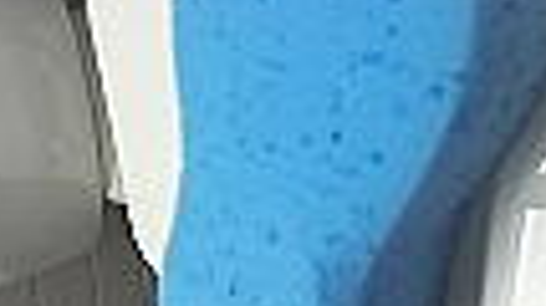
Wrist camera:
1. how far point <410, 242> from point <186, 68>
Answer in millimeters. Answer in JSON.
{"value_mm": 96}
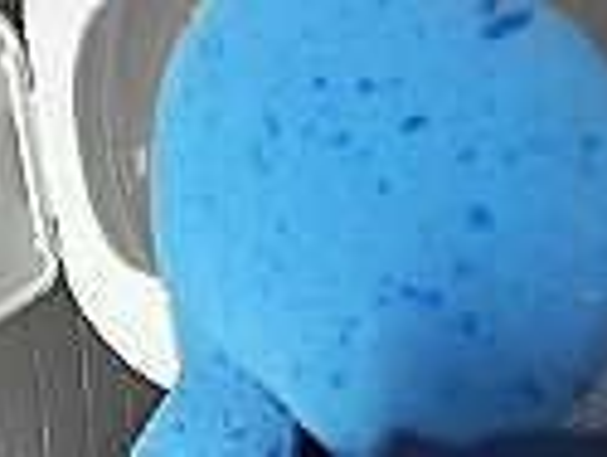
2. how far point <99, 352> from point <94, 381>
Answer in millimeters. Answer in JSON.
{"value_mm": 62}
